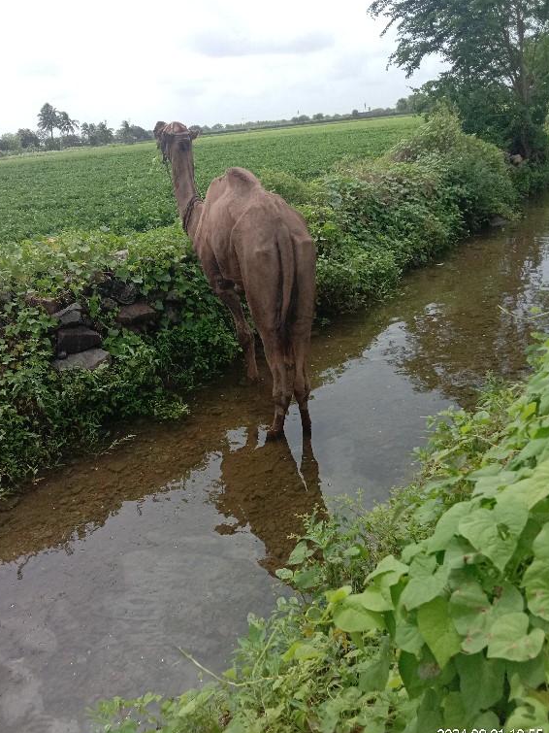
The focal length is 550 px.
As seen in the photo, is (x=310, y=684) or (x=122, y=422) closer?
(x=310, y=684)

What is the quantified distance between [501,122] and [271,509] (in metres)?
18.9

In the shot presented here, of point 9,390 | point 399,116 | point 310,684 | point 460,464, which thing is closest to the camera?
point 310,684

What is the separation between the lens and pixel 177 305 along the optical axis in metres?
6.87

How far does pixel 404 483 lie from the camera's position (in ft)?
13.9

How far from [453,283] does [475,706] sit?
8.68m

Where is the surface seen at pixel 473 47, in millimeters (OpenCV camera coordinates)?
(6630, -10615, 18384)

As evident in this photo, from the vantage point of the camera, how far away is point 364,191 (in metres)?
10.7

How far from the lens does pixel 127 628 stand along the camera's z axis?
334 centimetres

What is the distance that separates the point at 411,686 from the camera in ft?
4.79

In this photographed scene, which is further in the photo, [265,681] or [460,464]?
[460,464]

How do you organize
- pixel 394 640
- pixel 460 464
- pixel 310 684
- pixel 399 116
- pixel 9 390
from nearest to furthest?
pixel 394 640 < pixel 310 684 < pixel 460 464 < pixel 9 390 < pixel 399 116

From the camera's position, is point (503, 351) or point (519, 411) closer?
point (519, 411)

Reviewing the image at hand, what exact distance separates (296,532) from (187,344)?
11.0 ft

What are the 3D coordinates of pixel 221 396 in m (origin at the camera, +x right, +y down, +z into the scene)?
(-0.60, 0.34, 6.24)

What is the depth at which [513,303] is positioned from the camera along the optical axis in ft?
25.8

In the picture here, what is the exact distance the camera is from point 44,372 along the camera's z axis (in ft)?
17.9

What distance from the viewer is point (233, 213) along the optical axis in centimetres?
543

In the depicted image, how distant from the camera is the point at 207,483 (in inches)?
188

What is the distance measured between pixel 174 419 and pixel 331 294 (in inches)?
139

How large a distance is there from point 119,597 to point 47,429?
89.7 inches

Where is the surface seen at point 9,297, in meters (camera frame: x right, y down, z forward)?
(-2.76, -0.72, 5.75)

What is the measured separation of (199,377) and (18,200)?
17.8 meters
